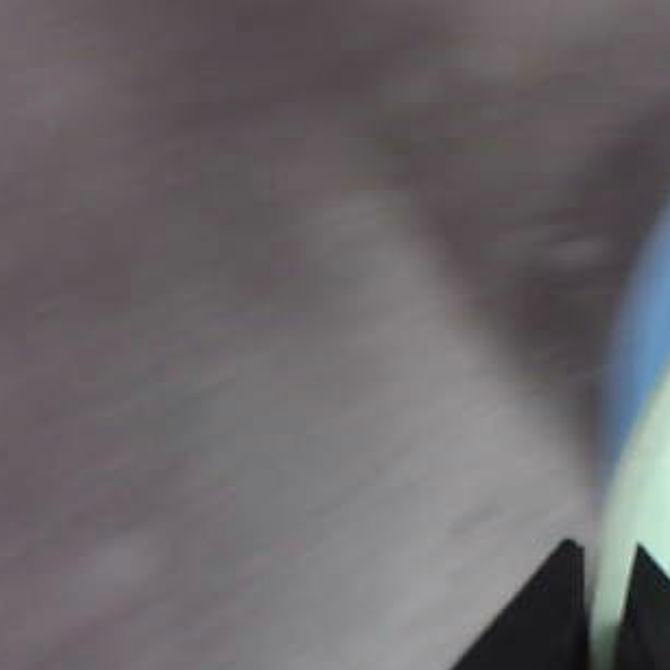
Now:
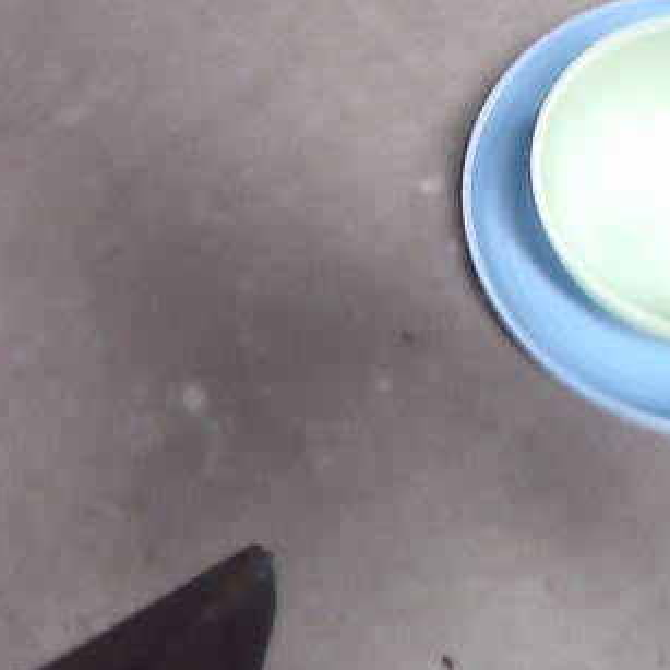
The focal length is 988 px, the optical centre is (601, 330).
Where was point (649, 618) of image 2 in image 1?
out of view
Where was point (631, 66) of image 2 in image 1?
out of view
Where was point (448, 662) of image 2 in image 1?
out of view
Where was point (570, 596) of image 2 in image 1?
out of view
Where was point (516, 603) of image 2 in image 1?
out of view
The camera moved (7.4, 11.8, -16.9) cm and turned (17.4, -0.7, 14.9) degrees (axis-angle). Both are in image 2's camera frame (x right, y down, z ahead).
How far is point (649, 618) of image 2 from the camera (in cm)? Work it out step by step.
Match in image 1: out of view, so can't triangulate
Estimated depth ≈ 35.6 cm
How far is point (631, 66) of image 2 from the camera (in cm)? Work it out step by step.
Match in image 1: out of view, so can't triangulate
Estimated depth ≈ 38.5 cm
